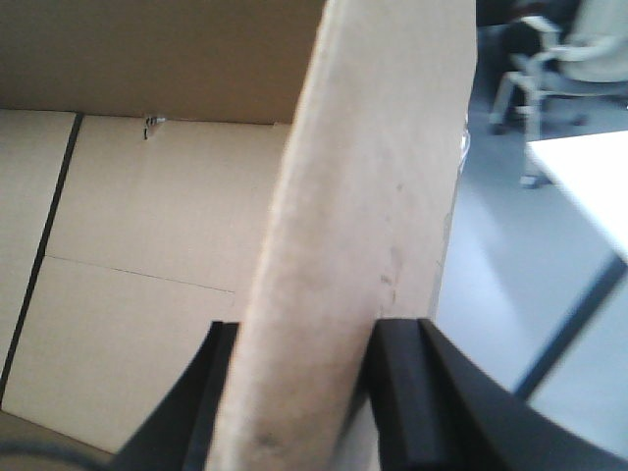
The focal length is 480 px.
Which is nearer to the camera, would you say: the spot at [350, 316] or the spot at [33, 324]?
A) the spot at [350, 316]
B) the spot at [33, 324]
A
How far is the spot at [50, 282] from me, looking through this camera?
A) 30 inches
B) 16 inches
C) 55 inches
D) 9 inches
B
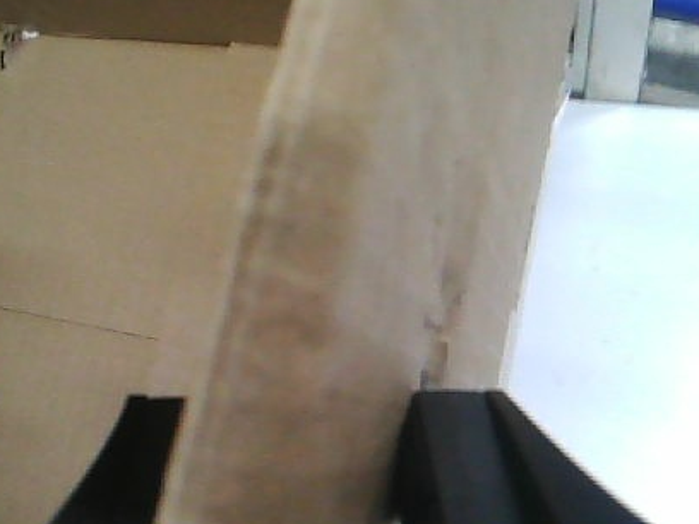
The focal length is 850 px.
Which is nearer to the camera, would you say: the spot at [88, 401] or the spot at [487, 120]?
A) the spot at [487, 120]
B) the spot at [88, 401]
A
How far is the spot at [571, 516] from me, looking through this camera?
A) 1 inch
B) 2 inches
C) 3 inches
C
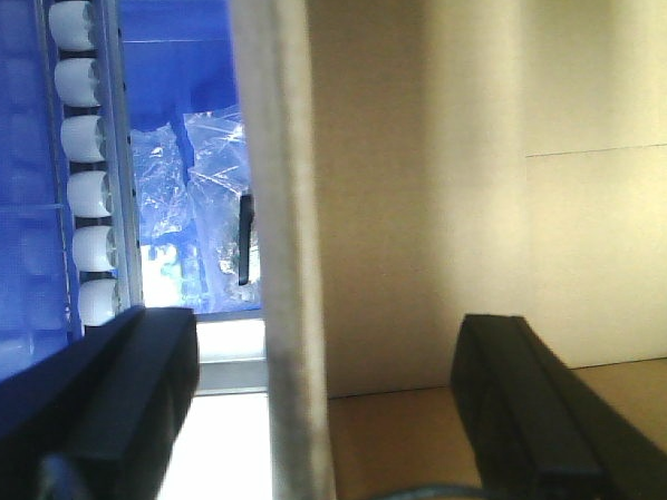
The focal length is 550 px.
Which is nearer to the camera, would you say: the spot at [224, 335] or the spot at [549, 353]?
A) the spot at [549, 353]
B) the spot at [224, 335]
A
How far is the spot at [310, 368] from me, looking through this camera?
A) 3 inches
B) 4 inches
B
